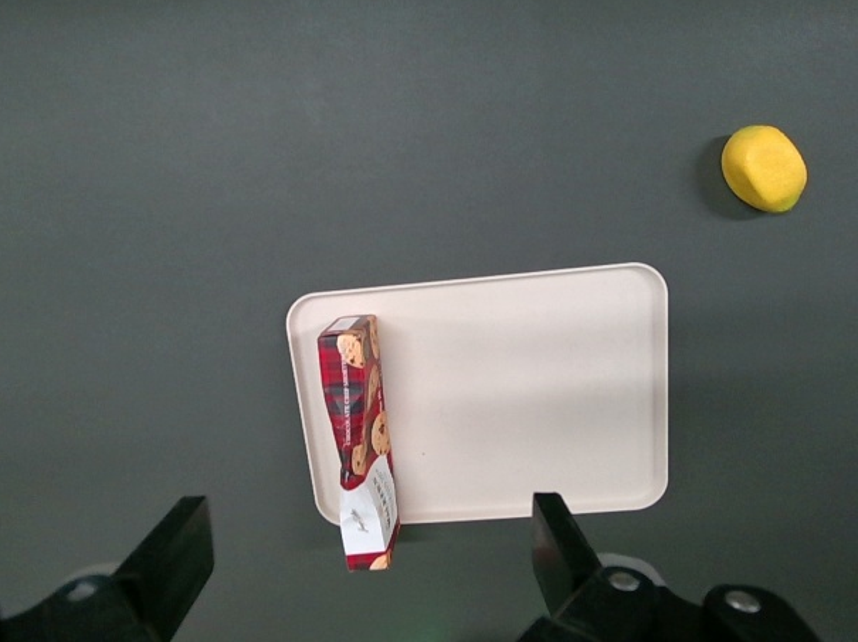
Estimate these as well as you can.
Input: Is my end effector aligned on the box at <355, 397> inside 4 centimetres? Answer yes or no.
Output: No
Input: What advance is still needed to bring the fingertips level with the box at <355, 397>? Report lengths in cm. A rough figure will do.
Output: 32 centimetres
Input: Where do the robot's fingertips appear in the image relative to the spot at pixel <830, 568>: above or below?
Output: Above
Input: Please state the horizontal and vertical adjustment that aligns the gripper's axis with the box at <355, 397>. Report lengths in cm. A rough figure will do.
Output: Left 3 centimetres, down 7 centimetres
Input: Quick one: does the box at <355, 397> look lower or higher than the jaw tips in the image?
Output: Higher
